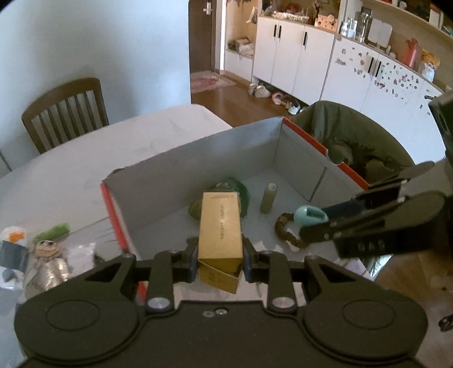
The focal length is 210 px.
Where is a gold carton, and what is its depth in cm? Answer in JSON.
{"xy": [221, 229], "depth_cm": 12.9}
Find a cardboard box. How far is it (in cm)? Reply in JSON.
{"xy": [169, 164], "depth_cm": 24.4}
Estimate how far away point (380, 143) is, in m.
0.504
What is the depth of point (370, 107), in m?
1.153
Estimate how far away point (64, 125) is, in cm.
70.6
